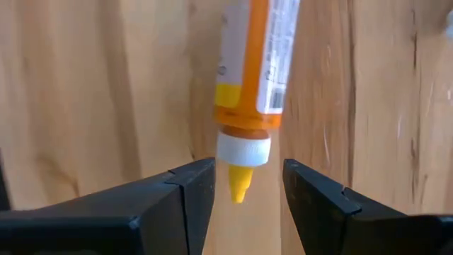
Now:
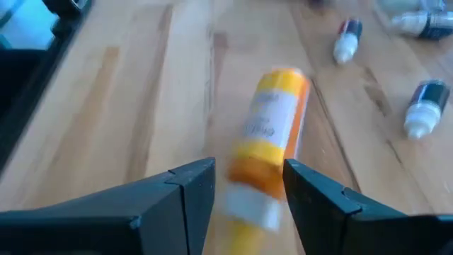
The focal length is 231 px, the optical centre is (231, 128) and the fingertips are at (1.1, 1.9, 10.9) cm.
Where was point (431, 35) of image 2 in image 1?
out of view
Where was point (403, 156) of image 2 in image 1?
[421, 61]
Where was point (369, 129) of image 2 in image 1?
[398, 16]
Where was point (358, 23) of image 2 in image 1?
out of view
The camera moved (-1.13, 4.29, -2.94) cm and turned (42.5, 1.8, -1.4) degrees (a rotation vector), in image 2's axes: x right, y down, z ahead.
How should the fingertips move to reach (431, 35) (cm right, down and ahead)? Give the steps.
Match in image 1: out of view, so can't triangulate
Depth by eye ≈ 20.7 cm
Right of the camera ≈ 18.1 cm
Down from the camera ≈ -8.4 cm
From the fingertips = (right, down, depth) − fingertips = (18.1, -8.4, 20.7) − (1.1, 1.9, 10.9) = (17.0, -10.3, 9.8) cm
Is that point where the fingertips would close? no
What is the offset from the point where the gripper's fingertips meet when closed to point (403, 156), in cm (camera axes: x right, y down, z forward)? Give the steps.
Match in image 1: (421, 61)
Lens distortion: small
Corrected for the turn = (421, 61) rotated by (-42.5, -1.8, 1.4) degrees = (423, 247)
Disparity in y = 247 − 156 = 91 px
Pixels from centre = 247 − 128 = 119 px
Depth = (focal length × move down − pixels from centre × move ahead) / disparity = (231 × 4.29 − 119 × (-2.94)) / 91 = (990.99 − (-349.86)) / 91 = 1340.85 / 91 = 14.7 cm
Right of the camera ≈ 11.1 cm
Down from the camera ≈ 1.9 cm
From the fingertips = (right, down, depth) − fingertips = (11.1, 1.9, 14.7) − (1.1, 1.9, 10.9) = (10.0, 0.0, 3.8) cm
Is that point where the fingertips would close? no
